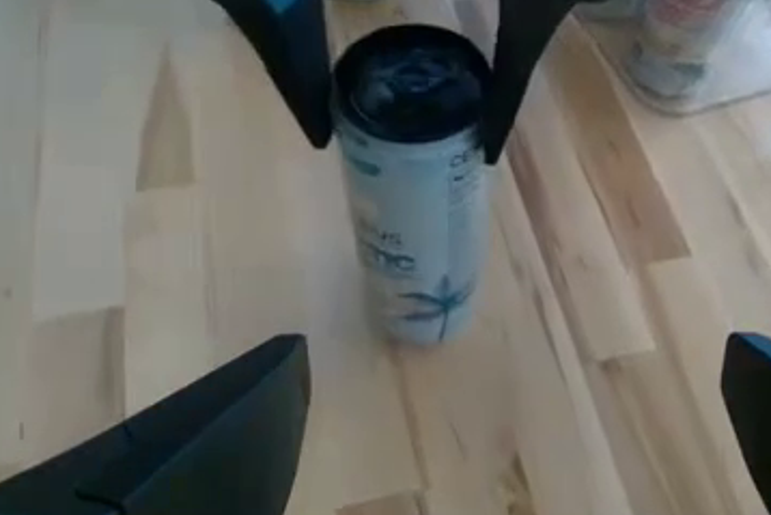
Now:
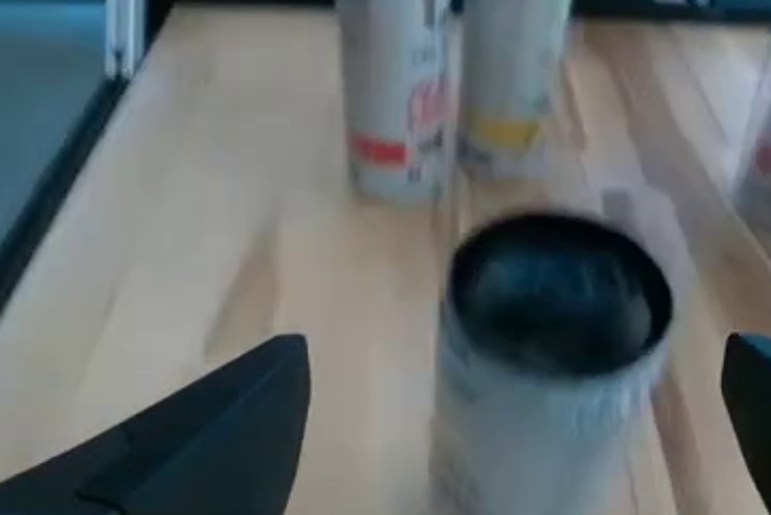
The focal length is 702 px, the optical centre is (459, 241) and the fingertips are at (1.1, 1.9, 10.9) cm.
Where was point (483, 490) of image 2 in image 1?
[402, 237]
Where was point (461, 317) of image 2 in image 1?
[352, 114]
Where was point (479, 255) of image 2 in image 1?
[354, 64]
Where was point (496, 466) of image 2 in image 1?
[410, 210]
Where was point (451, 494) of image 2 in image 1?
[382, 243]
